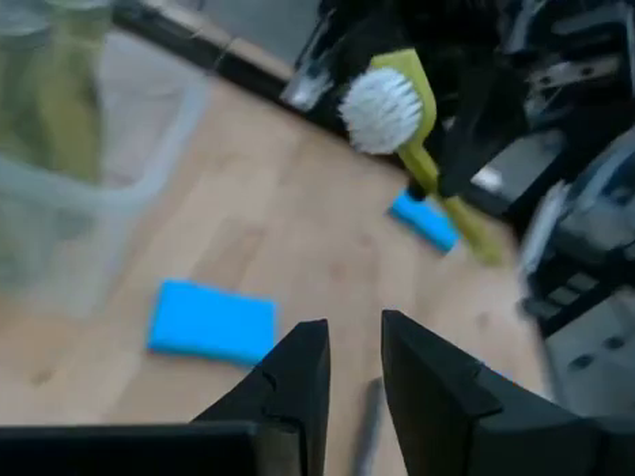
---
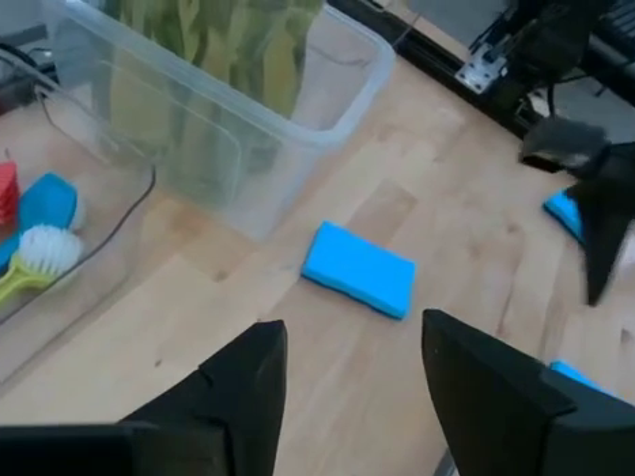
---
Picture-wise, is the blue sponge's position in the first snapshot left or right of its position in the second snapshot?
left

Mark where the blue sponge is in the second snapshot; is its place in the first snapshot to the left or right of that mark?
left

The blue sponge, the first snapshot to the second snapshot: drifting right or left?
right

